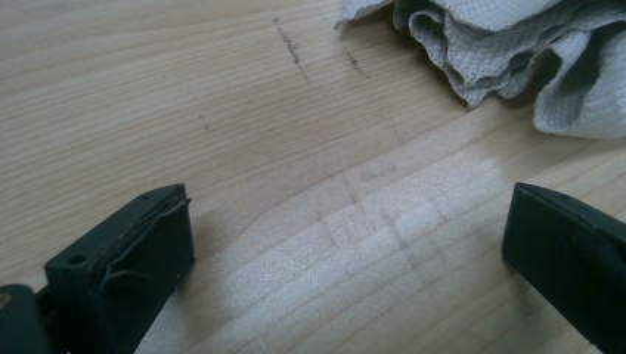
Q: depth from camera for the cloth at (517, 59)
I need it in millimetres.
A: 115 millimetres, roughly.
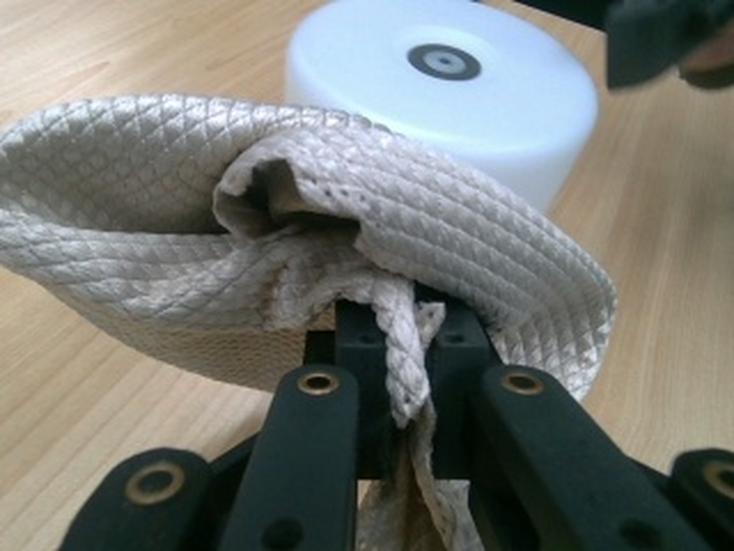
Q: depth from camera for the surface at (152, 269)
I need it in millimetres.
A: 84 millimetres, roughly.
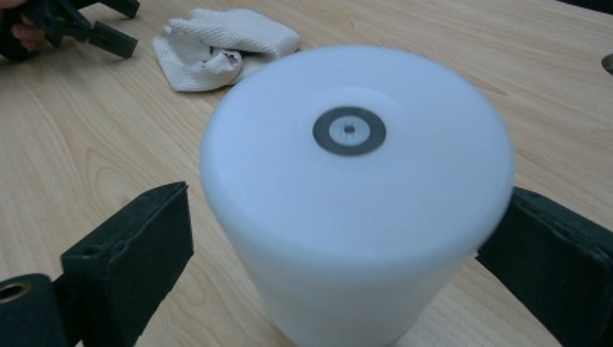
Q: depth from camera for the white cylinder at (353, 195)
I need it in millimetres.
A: 62 millimetres, roughly.
